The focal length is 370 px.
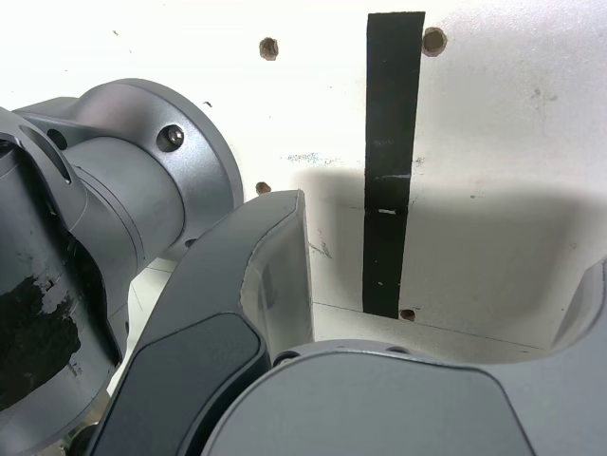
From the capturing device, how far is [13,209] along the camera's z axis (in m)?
0.110

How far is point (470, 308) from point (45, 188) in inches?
7.48

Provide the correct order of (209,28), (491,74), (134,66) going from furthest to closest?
1. (134,66)
2. (209,28)
3. (491,74)

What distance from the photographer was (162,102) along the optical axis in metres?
0.169

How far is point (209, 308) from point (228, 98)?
12.1 cm

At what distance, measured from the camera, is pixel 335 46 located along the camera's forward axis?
14.3 centimetres

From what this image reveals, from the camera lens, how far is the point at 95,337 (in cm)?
14.8

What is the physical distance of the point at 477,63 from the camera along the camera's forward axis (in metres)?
0.130

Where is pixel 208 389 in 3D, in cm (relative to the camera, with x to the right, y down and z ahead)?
(-1.6, 2.7, 6.2)

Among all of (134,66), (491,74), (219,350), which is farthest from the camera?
(134,66)

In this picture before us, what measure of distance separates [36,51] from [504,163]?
0.766ft

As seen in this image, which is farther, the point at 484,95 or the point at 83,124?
the point at 83,124

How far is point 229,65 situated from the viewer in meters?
0.161

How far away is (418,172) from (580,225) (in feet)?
0.221

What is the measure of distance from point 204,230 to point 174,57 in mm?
84

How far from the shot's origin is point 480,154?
0.146 meters

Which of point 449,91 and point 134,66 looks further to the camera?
point 134,66

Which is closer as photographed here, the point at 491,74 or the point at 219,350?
the point at 219,350

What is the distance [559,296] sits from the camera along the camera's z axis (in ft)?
0.549

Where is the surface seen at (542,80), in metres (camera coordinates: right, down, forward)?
(0.083, -0.051, 0.126)

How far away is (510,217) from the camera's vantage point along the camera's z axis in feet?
0.509

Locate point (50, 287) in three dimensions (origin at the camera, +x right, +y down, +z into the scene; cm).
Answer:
(-8.6, 2.0, 12.6)

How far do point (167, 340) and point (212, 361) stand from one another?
1.1cm
